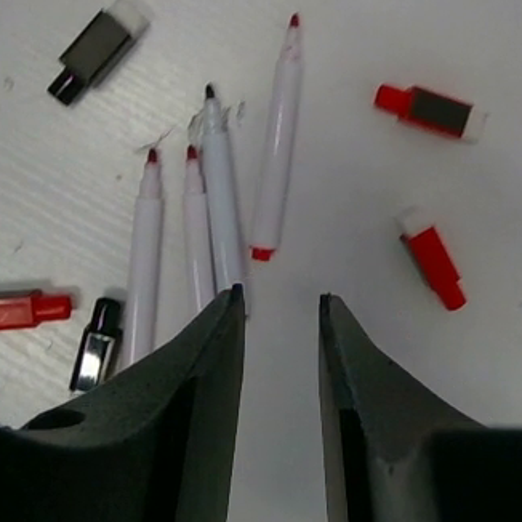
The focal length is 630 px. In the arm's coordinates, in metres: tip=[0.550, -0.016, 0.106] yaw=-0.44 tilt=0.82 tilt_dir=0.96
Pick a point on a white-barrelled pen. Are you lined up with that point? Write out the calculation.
White-barrelled pen: at (197, 212)
Where the gripper would land if lowered straight down: (252, 263)
Gap right in the picture ~ -0.020 m
Gap up in the picture ~ 0.018 m
Picture right, in the arm's axes = (cos(yaw), sin(yaw)) = (cos(-0.44), sin(-0.44)) = (0.905, -0.426)
Picture up, in the arm's axes = (-sin(yaw), cos(yaw)) = (0.426, 0.905)
Move = gap right * picture right + gap up * picture up = -0.020 * (0.905, -0.426) + 0.018 * (0.426, 0.905) = (-0.010, 0.025) m
Target = tip + move = (0.550, -0.016) + (-0.010, 0.025) = (0.540, 0.009) m
Distance to move = sqrt((-0.010)**2 + 0.025**2) = 0.027 m
Lined up (within 0.02 m)? 0.027 >= 0.02, so no
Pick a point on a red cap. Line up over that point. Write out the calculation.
Red cap: at (396, 100)
Where the gripper would land if lowered straight down: (252, 263)
Gap right in the picture ~ 0.051 m
Gap up in the picture ~ 0.059 m
Picture right, in the arm's axes = (cos(yaw), sin(yaw)) = (cos(-0.44), sin(-0.44)) = (0.905, -0.426)
Picture up, in the arm's axes = (-sin(yaw), cos(yaw)) = (0.426, 0.905)
Move = gap right * picture right + gap up * picture up = 0.051 * (0.905, -0.426) + 0.059 * (0.426, 0.905) = (0.071, 0.032) m
Target = tip + move = (0.550, -0.016) + (0.071, 0.032) = (0.621, 0.016) m
Distance to move = sqrt(0.071**2 + 0.032**2) = 0.078 m
Lined up before moving (within 0.02 m)? 0.078 >= 0.02, so no
